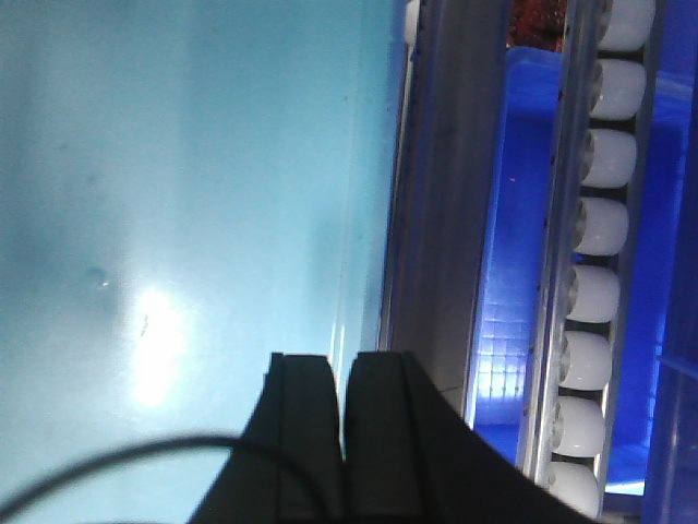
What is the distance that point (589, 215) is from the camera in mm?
267

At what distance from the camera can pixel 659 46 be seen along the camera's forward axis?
10.04 inches

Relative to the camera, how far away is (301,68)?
0.243 meters

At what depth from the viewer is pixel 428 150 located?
0.243 m

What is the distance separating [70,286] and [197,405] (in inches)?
2.96

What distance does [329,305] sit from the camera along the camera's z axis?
24.1cm

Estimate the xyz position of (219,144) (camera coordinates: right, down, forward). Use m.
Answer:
(-0.058, -0.045, 0.243)

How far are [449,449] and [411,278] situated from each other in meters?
0.164

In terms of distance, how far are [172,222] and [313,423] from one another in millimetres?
171

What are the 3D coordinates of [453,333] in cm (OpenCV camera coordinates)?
(4.9, 4.2, 25.2)

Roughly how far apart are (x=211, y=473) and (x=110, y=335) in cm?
7.6

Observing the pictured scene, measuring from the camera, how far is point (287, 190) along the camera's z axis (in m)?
0.243

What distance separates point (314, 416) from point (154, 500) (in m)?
0.181

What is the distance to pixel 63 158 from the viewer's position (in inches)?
9.11

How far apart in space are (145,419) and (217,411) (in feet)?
0.102

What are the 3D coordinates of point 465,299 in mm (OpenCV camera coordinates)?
(55, 26, 254)

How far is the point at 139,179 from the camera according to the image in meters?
0.239

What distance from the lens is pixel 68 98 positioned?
235 mm
